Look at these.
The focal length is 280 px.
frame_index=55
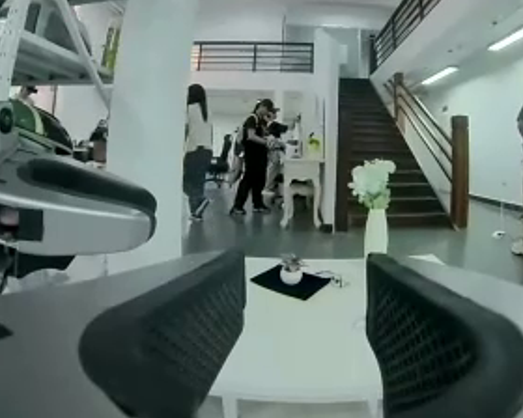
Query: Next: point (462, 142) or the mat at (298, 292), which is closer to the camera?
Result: mat at (298, 292)
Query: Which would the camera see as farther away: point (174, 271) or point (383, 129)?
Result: point (383, 129)
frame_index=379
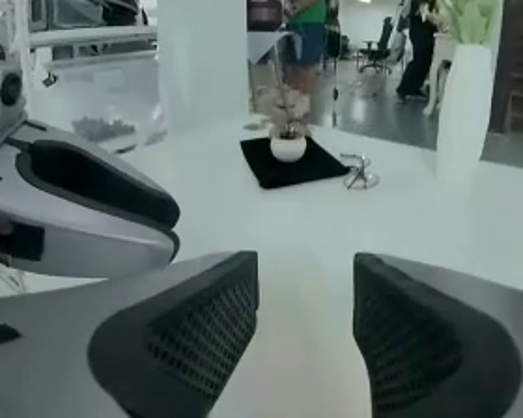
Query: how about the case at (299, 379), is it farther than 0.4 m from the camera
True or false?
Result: False.
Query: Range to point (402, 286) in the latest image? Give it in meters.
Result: 0.08
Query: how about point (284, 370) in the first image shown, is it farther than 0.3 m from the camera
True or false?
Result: True.
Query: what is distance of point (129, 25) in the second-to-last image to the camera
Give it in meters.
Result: 0.93
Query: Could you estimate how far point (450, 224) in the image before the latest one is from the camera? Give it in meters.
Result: 2.85
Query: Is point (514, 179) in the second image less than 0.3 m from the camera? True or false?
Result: False.
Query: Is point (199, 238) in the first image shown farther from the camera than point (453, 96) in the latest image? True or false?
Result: True.
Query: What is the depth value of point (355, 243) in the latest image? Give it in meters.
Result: 0.31
